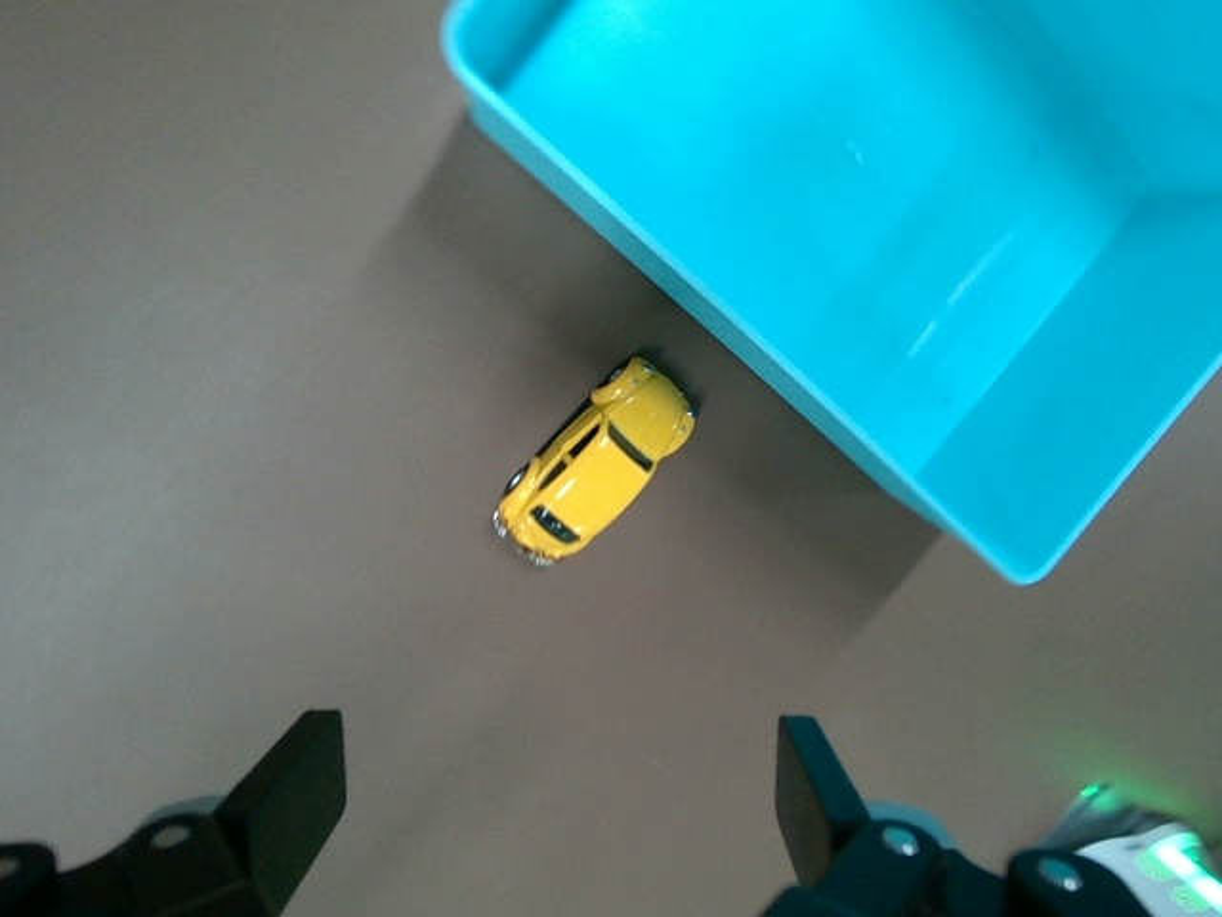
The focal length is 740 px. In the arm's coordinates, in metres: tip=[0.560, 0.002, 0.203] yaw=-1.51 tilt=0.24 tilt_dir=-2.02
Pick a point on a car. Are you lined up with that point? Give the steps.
Car: at (634, 421)
Where the gripper would land: (501, 487)
Offset right in the picture ≈ 0.062 m
Offset up in the picture ≈ 0.034 m
Picture right, in the arm's axes = (cos(yaw), sin(yaw)) = (cos(-1.51), sin(-1.51)) = (0.061, -0.998)
Picture up, in the arm's axes = (-sin(yaw), cos(yaw)) = (0.998, 0.061)
Move = offset right · picture right + offset up · picture up = 0.062 · (0.061, -0.998) + 0.034 · (0.998, 0.061) = (0.038, -0.060) m
Target = tip + move = (0.560, 0.002) + (0.038, -0.060) = (0.598, -0.058) m
Length of the move = √(0.038² + (-0.060)²) = 0.071 m
Lined up (within 0.02 m)? 0.071 ≥ 0.02, so no
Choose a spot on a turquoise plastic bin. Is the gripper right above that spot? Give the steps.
Turquoise plastic bin: at (940, 211)
Where the gripper would land: (501, 487)
Offset right in the picture ≈ 0.234 m
Offset up in the picture ≈ 0.134 m
Picture right, in the arm's axes = (cos(yaw), sin(yaw)) = (cos(-1.51), sin(-1.51)) = (0.061, -0.998)
Picture up, in the arm's axes = (-sin(yaw), cos(yaw)) = (0.998, 0.061)
Move = offset right · picture right + offset up · picture up = 0.234 · (0.061, -0.998) + 0.134 · (0.998, 0.061) = (0.148, -0.225) m
Target = tip + move = (0.560, 0.002) + (0.148, -0.225) = (0.708, -0.223) m
Length of the move = √(0.148² + (-0.225)²) = 0.269 m
Lined up (within 0.02 m)? 0.269 ≥ 0.02, so no
